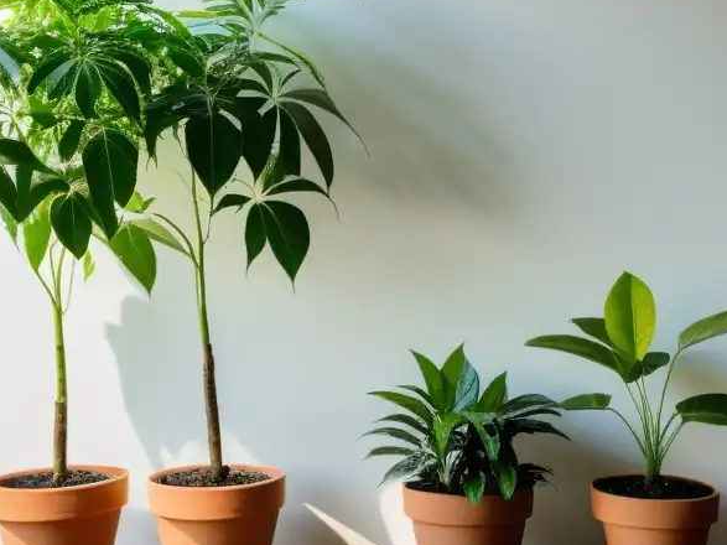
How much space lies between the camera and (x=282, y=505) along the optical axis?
142 cm

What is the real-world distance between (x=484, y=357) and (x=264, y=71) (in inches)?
20.1

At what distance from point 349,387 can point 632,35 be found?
0.65m

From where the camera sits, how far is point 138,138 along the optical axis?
1310 millimetres

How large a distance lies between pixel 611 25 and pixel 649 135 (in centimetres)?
17

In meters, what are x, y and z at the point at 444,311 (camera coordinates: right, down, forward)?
(0.12, 0.06, 1.49)

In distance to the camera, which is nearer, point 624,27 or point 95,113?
point 95,113

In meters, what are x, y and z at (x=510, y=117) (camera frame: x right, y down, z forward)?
(0.21, -0.22, 1.47)

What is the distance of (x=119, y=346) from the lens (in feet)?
5.04

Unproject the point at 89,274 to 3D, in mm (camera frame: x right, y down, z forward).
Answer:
(-381, 2, 1483)

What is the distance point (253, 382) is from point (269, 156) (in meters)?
0.37

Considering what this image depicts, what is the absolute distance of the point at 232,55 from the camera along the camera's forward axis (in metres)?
1.32

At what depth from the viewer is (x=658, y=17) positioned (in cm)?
145

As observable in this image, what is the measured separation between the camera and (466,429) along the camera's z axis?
1323 mm

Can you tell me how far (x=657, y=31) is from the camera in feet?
4.75

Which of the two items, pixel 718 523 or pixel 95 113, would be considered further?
pixel 718 523

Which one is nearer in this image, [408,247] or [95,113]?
[95,113]

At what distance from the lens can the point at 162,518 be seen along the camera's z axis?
1338mm

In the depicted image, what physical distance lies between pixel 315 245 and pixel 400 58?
11.7 inches

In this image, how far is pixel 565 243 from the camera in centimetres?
147

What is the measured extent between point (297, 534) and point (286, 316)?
32 centimetres
